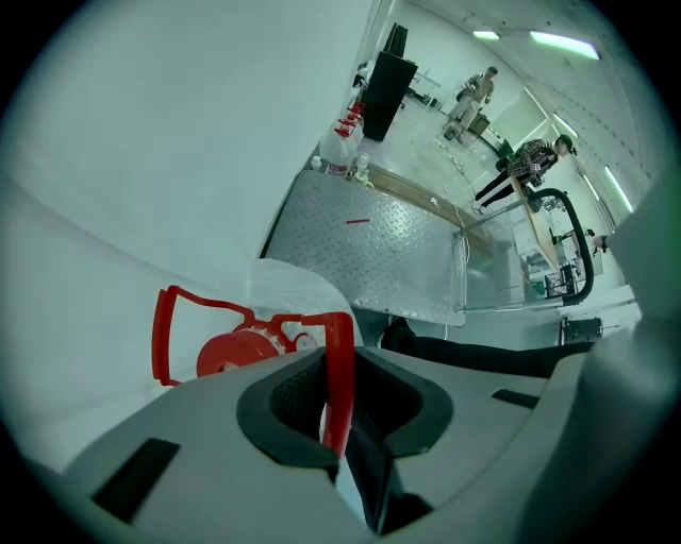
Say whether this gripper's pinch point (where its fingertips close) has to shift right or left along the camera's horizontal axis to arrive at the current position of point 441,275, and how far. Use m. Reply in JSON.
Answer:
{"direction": "right", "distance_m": 0.549}

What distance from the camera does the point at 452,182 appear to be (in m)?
1.929

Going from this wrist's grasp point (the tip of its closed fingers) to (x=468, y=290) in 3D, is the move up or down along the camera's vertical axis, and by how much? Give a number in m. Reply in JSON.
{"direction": "down", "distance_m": 0.093}

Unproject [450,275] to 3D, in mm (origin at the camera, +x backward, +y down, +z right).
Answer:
(-815, 25, 636)

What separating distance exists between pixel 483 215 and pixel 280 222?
2867 millimetres

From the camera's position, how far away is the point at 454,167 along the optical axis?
211.2cm

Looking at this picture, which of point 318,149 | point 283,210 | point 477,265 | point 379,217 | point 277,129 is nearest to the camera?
point 277,129

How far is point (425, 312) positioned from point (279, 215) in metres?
0.858

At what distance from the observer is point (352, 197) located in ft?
2.586

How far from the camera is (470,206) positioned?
6.169 ft

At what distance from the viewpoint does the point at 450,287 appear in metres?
0.798

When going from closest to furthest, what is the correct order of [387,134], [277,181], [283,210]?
1. [277,181]
2. [283,210]
3. [387,134]

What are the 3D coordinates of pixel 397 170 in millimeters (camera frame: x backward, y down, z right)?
(-1667, -1201, 688)

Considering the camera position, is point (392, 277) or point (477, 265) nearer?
point (392, 277)

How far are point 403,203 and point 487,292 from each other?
43.01 inches

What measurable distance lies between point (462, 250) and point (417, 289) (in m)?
0.479

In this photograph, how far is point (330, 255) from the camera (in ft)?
2.261

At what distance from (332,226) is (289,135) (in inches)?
17.22

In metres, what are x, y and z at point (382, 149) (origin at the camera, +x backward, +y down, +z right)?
(-1.737, -1.572, 0.553)

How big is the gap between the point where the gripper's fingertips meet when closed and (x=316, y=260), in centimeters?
58.0

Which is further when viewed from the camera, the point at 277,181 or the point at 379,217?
the point at 379,217

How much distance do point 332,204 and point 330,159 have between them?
630 millimetres

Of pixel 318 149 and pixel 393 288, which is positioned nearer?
pixel 393 288

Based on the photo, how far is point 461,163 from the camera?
7.368ft

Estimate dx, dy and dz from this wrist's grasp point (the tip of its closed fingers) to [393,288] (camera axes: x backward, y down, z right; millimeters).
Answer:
(-607, 26, 240)

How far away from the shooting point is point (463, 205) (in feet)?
6.000

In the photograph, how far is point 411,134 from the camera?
208.2 cm
